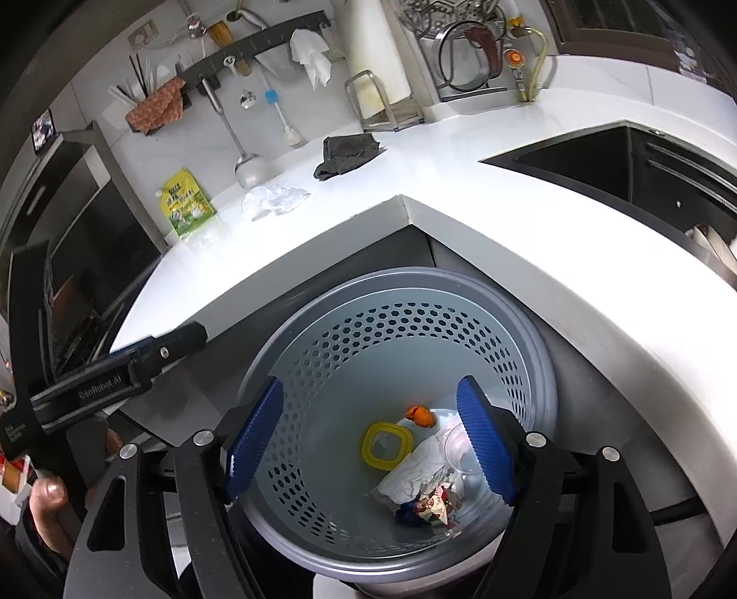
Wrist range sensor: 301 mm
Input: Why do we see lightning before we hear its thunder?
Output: Light travels through air much faster than sound does.
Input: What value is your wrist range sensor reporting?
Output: 301 mm
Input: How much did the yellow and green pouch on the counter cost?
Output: I can't tell its price from the photo.
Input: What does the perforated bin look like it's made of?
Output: It looks like it's made of plastic.
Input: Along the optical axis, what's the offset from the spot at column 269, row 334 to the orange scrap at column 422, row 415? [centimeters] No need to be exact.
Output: 10 cm more distance.
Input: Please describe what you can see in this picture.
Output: A gripper with blue-padded jaws is held over a grey bin with some rubbish in it, beside a white kitchen counter with a dark sink and utensils hanging on the wall.
